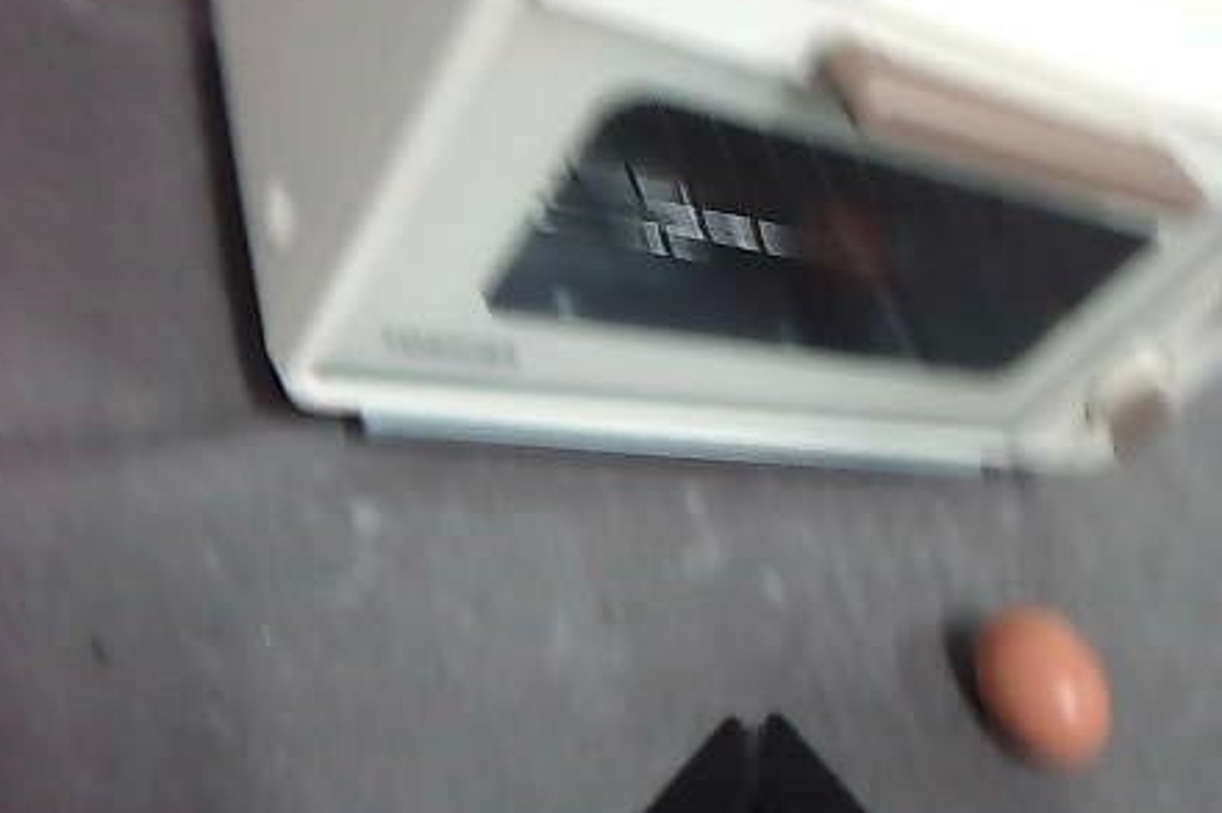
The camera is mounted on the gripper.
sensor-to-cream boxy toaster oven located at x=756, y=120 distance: 12.7 in
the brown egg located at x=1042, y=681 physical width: 2.0 in
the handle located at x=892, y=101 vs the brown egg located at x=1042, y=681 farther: the brown egg
